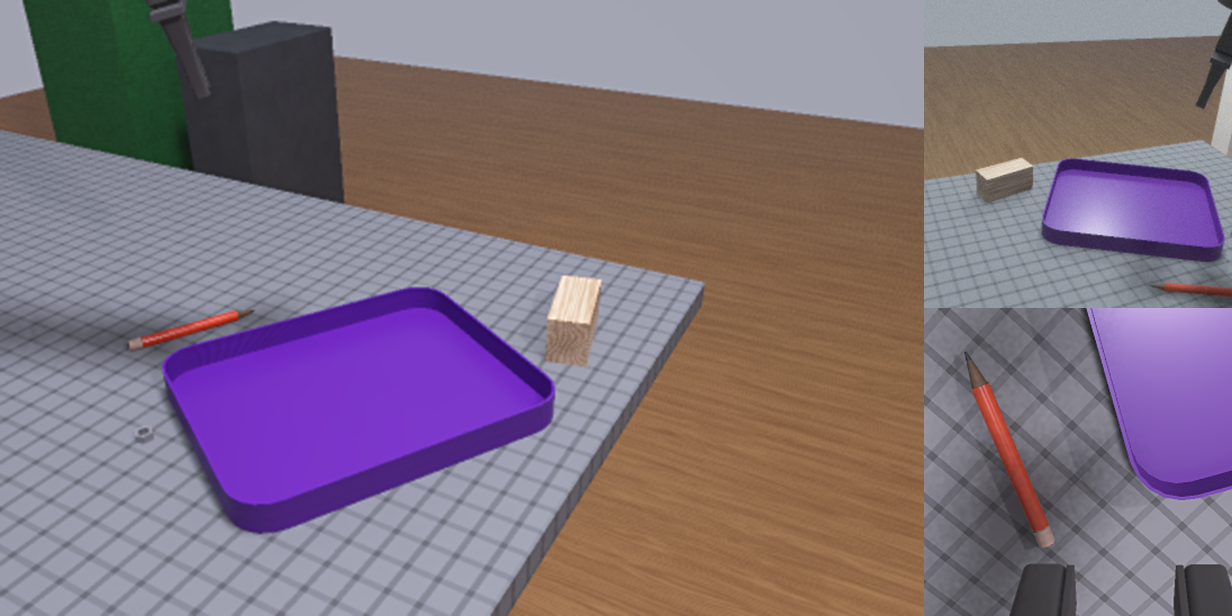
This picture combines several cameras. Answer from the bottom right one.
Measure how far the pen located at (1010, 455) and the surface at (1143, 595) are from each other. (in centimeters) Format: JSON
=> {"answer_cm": 12.6}
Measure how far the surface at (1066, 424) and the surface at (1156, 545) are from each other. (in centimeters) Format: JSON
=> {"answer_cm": 9.5}
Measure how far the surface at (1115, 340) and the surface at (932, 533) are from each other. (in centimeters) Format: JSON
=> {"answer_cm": 16.0}
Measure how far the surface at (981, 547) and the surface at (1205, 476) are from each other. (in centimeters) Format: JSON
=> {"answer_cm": 14.4}
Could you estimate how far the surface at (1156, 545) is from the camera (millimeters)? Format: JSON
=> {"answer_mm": 389}
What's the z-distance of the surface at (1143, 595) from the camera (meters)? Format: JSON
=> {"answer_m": 0.399}
